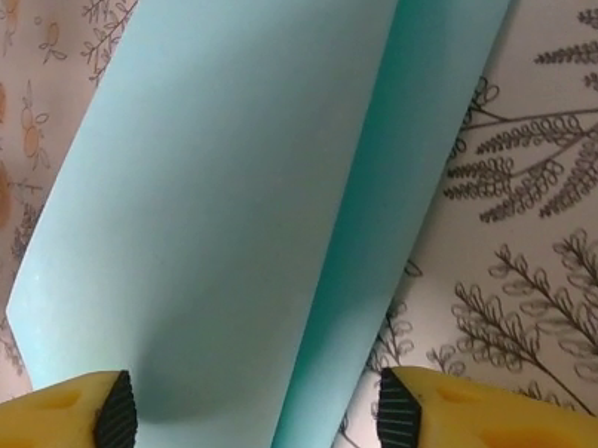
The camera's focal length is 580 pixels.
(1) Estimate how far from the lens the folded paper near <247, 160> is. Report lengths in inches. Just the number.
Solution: 3.8
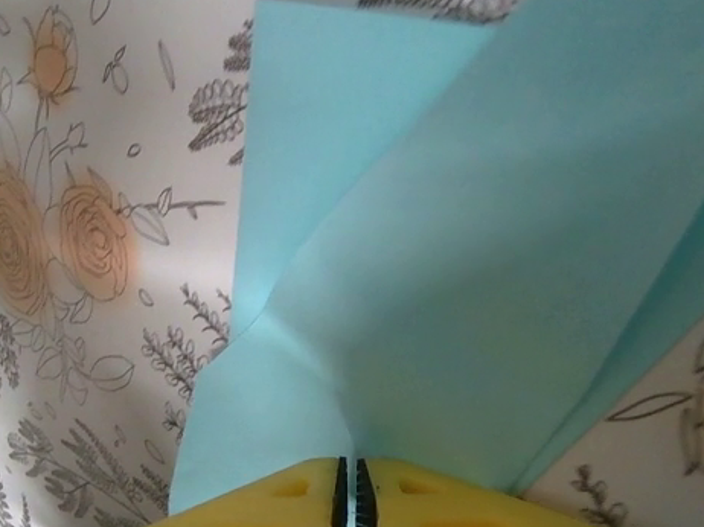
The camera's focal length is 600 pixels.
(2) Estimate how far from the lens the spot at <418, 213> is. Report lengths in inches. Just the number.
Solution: 3.0
